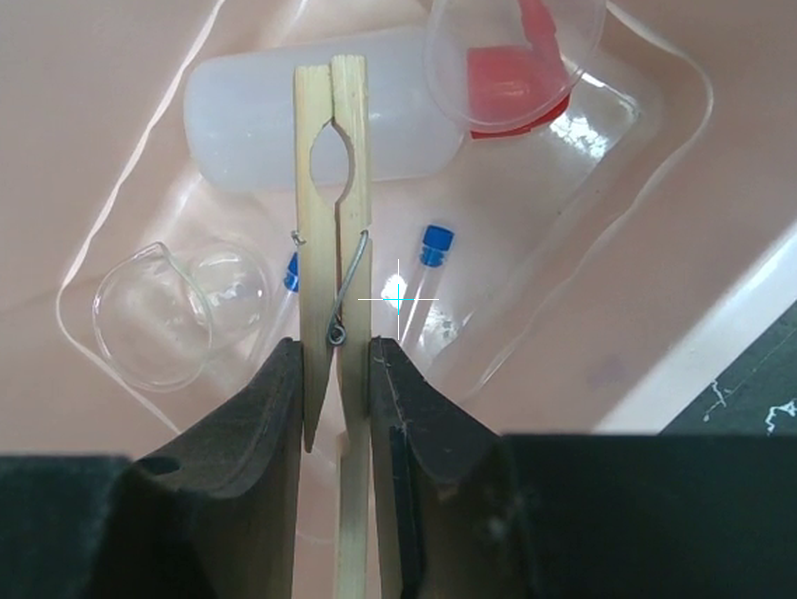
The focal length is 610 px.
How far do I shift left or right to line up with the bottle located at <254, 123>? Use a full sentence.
The sideways correction needed to align the end effector with the bottle located at <254, 123> is 1.1 inches to the left.
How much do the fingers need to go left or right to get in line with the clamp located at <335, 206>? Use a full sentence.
Seen from the wrist camera, the clamp located at <335, 206> is offset from the fingertips by 0.2 inches to the right.
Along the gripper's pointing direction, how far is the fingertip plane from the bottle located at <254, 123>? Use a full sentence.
Moving straight along its axis, the tool tip reaches the level of the bottle located at <254, 123> after 4.6 inches.
